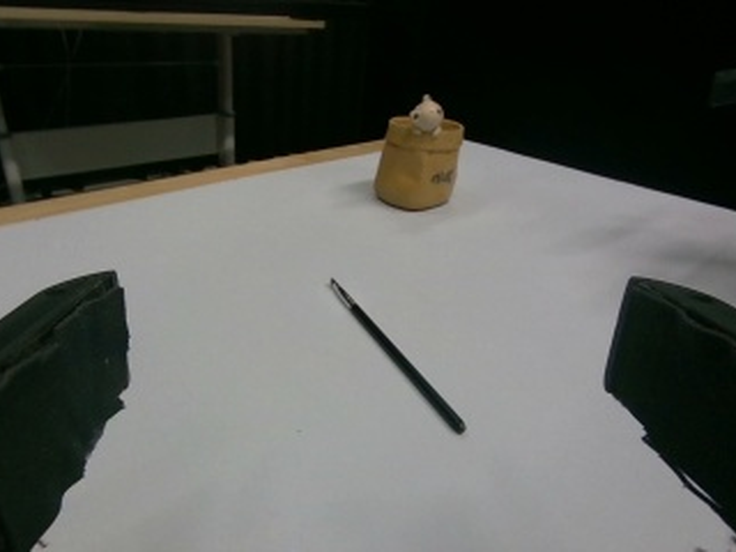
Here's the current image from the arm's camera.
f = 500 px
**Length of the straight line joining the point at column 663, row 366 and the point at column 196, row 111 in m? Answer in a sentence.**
Measured in 3D, the distance from the point at column 663, row 366 to the point at column 196, row 111 is 2.32 m.

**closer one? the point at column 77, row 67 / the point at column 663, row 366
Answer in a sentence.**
Of the two, the point at column 77, row 67 and the point at column 663, row 366, the one nearest the camera is the point at column 663, row 366.

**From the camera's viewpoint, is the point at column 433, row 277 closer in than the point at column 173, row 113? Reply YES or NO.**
YES.

